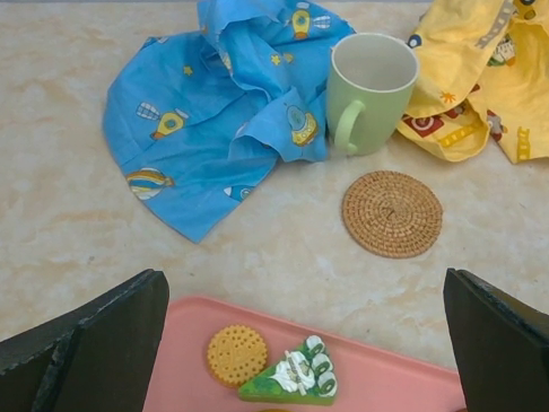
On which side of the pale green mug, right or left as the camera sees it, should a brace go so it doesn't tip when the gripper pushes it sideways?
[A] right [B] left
[A] right

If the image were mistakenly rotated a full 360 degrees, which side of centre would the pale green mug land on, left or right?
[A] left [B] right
[B] right

